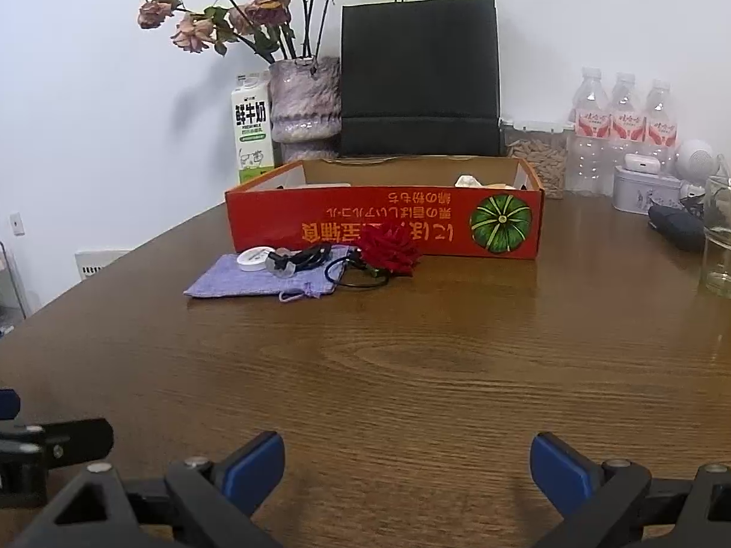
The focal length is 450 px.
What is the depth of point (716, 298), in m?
0.344
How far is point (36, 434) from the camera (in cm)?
11.8
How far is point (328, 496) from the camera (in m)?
0.184
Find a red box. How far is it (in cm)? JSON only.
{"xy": [316, 200], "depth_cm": 41.3}
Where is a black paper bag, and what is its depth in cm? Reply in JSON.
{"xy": [419, 65], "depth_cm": 58.4}
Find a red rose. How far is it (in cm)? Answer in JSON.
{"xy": [386, 247], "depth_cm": 37.1}
